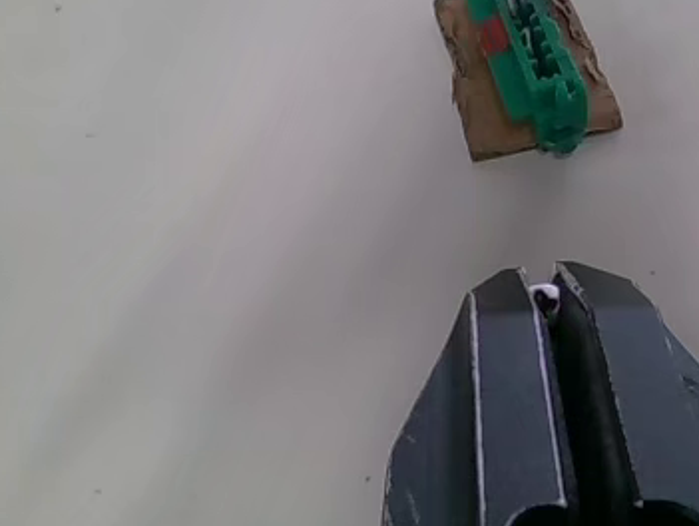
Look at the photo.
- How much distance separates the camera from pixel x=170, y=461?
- approx. 11.2 cm
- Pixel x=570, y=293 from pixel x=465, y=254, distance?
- approx. 3.2 cm
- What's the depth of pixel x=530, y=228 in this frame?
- approx. 11.8 cm
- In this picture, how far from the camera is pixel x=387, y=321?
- approx. 11.6 cm
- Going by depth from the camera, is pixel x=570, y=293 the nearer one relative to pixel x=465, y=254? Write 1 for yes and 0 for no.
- 1
